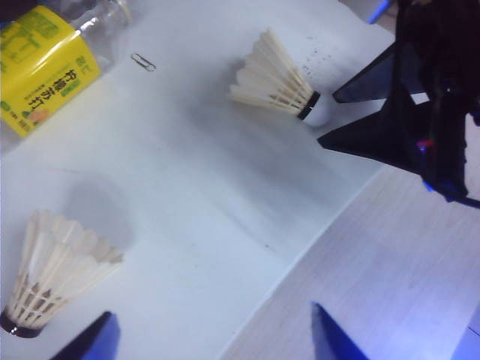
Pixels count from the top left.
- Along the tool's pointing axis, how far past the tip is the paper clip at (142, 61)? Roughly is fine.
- 27 centimeters
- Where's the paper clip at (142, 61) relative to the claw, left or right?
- Left
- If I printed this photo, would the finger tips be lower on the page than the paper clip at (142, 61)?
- Yes
